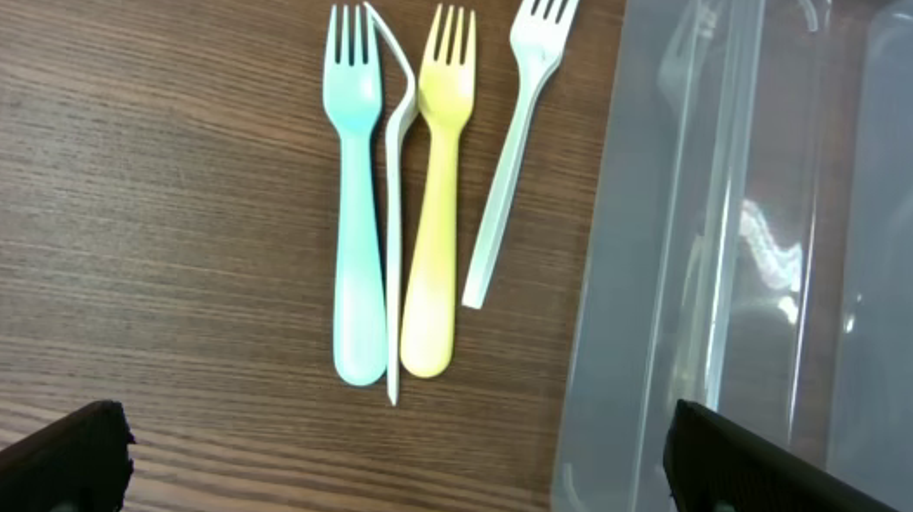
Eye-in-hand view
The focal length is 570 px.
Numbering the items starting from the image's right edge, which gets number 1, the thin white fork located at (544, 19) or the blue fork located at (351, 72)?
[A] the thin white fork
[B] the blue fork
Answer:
A
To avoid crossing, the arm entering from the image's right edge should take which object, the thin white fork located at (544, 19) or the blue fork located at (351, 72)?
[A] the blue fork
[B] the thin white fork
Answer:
B
